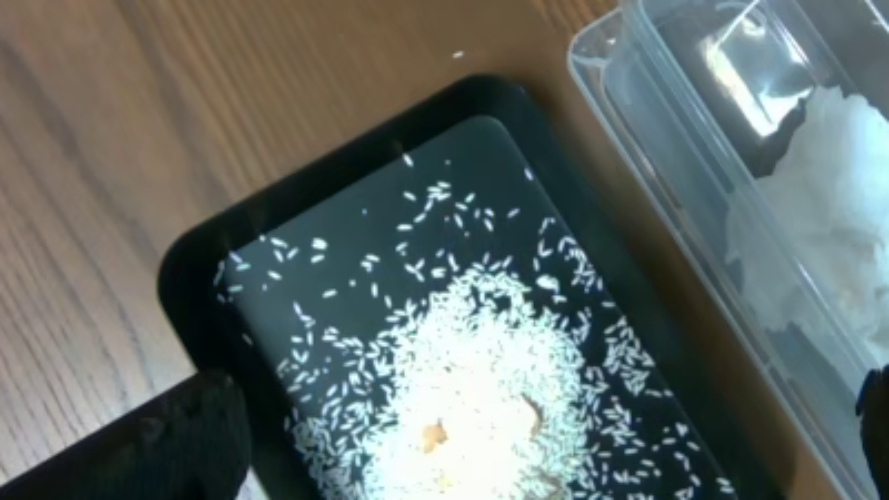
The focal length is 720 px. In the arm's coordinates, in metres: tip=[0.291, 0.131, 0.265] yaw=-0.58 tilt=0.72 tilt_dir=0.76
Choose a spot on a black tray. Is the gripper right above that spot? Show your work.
Black tray: pixel (294, 212)
Where the gripper would land: (439, 345)
Error right in the image: about -0.075 m
Error up in the image: about 0.064 m
Image right, in the arm's axes = (cos(yaw), sin(yaw)) = (cos(-0.58), sin(-0.58)) = (0.836, -0.548)
Image up, in the arm's axes = (-sin(yaw), cos(yaw)) = (0.548, 0.836)
Move = error right * image right + error up * image up = -0.075 * (0.836, -0.548) + 0.064 * (0.548, 0.836) = (-0.028, 0.095) m
Goal = tip + move = (0.291, 0.131) + (-0.028, 0.095) = (0.263, 0.226) m
Distance to move = sqrt((-0.028)^2 + 0.095^2) = 0.099 m
Lined up (within 0.02 m)? 0.099 >= 0.02, so no
